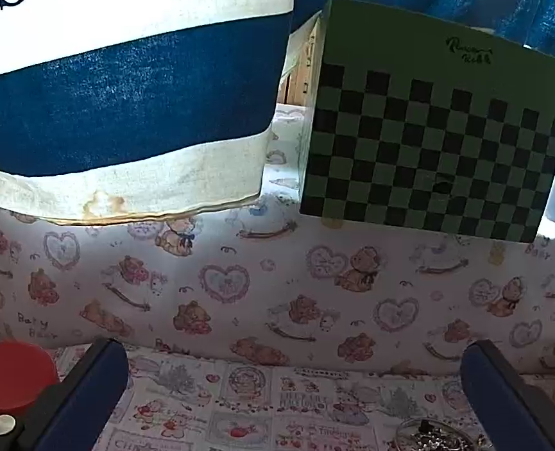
### Looking at this photo, what's the depth of the point at (190, 213) in millimeters?
229mm from the camera.

### Which lies at the greater depth: the point at (19, 110) or the point at (518, 335)?
Looks like the point at (518, 335).

### Give me the depth of the point at (91, 176). (Unit: millimeters)
Somewhere near 201mm.

### distance camera the point at (351, 71)
(Unit: millimeters)
Looks like 206mm.

